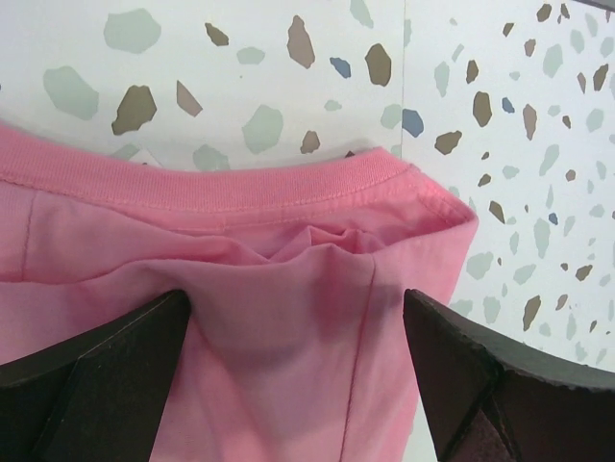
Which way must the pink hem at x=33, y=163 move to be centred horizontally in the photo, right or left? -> right
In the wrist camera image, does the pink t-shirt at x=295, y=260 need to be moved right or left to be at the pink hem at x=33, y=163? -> left
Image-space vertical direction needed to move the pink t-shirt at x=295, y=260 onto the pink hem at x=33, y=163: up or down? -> up
